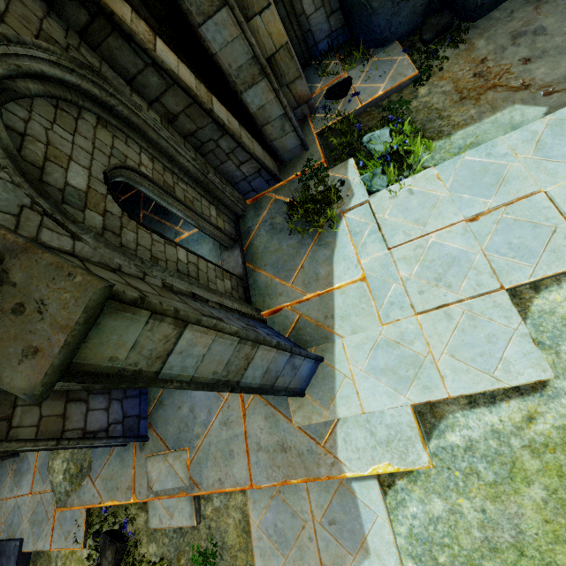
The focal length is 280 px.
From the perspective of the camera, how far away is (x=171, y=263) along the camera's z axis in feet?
13.1

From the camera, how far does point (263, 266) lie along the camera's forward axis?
18.9ft

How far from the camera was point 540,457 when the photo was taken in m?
3.32

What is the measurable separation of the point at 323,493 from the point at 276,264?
3824 millimetres

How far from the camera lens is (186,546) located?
494cm

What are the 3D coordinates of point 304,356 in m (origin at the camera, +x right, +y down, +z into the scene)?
(0.32, 1.08, 4.13)

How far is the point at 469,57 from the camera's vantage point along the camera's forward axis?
532 centimetres

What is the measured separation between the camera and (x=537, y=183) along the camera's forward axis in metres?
4.05

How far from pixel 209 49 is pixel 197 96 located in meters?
0.80

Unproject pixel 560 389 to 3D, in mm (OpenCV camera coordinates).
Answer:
(3349, 1287, 3418)

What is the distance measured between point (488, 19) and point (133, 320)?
8.01m

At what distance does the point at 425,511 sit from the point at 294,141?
6.58 m

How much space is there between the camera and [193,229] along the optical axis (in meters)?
7.14

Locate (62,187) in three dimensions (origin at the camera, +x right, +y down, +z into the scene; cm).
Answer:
(-228, -99, 293)

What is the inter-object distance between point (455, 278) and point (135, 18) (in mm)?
5677

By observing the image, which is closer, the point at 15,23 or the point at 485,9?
the point at 15,23

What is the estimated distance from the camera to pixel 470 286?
398cm

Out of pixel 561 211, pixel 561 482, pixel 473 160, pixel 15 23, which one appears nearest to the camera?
pixel 15 23

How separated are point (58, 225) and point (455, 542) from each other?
5.52 metres

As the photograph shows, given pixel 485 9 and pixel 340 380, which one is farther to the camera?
pixel 485 9

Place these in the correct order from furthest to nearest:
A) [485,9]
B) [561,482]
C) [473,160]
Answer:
[485,9], [473,160], [561,482]

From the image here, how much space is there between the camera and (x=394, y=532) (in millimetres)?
3713
